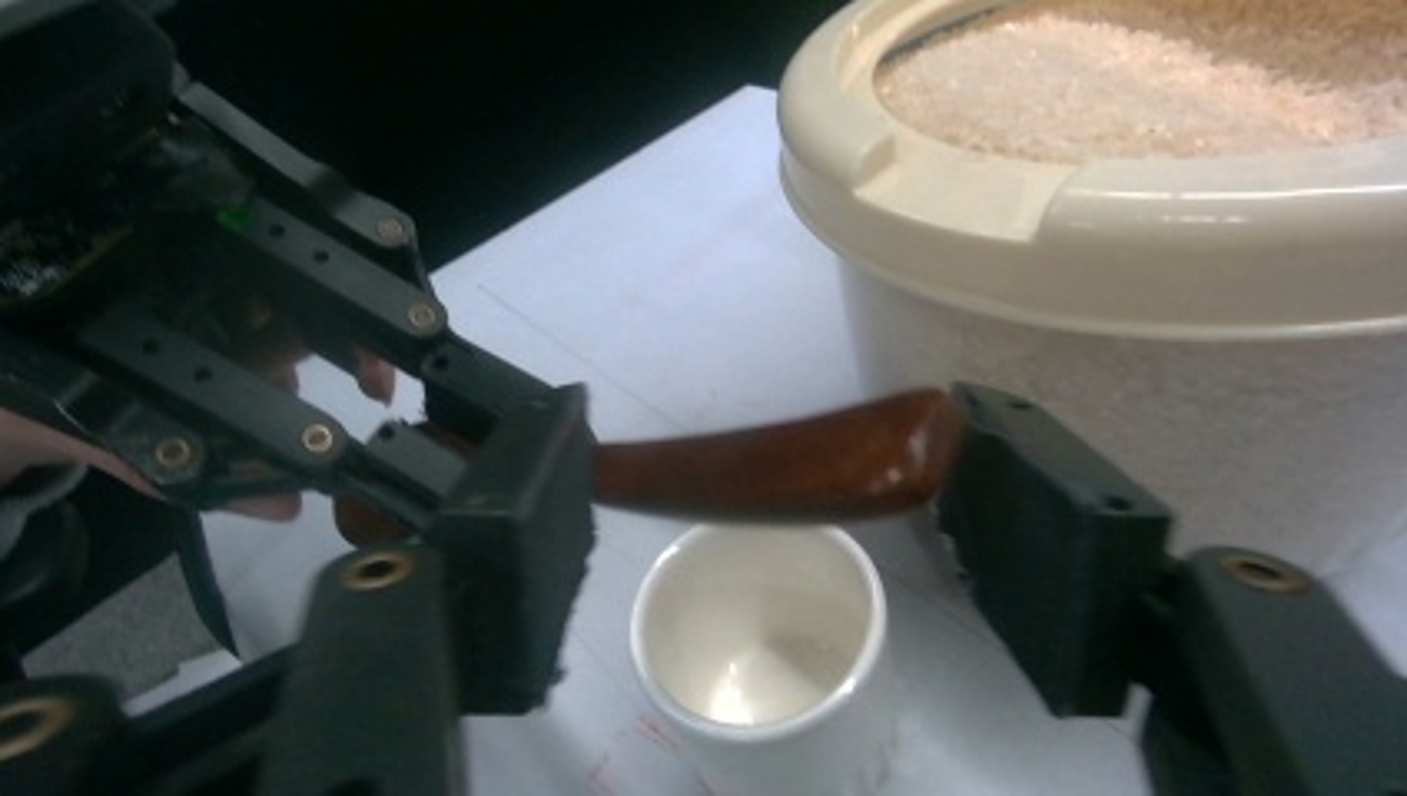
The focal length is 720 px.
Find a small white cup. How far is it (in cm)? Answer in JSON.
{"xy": [758, 648], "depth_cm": 23.0}
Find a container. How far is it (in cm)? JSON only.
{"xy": [1159, 290], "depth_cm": 12.2}
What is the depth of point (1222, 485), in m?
0.161
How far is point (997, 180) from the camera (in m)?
0.140
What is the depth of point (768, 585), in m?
0.213
